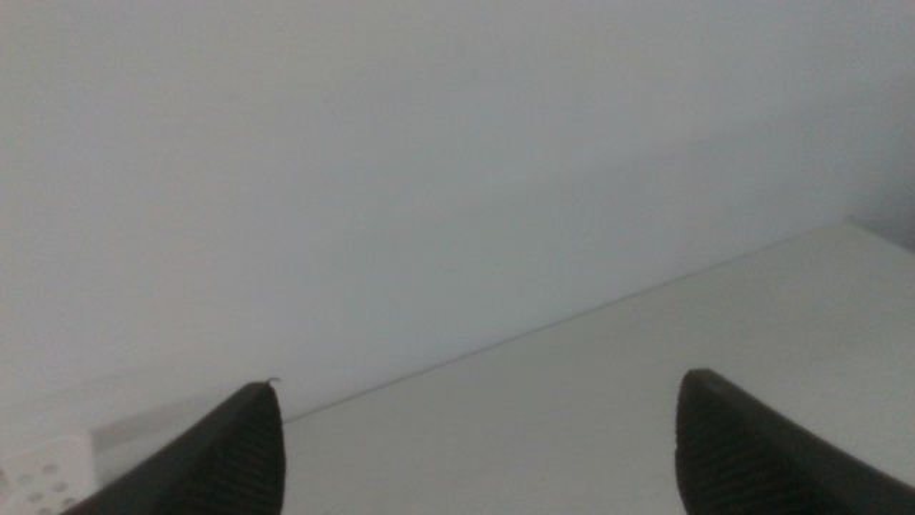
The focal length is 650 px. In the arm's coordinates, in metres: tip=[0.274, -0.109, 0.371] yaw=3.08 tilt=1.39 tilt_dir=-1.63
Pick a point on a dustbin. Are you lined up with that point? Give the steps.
Dustbin: pixel (43, 465)
Spot straight below the gripper: below the image
Error right in the image: about -0.299 m
Error up in the image: about 0.221 m
Image right, in the arm's axes = (cos(yaw), sin(yaw)) = (cos(3.08), sin(3.08)) = (-0.998, 0.062)
Image up, in the arm's axes = (-sin(yaw), cos(yaw)) = (-0.062, -0.998)
Move = error right * image right + error up * image up = -0.299 * (-0.998, 0.062) + 0.221 * (-0.062, -0.998) = (0.285, -0.239) m
New position = tip + move = (0.274, -0.109) + (0.285, -0.239) = (0.559, -0.348) m
Distance to move = sqrt(0.285^2 + (-0.239)^2) = 0.372 m
Lined up (within 0.02 m)? 0.372 >= 0.02, so no
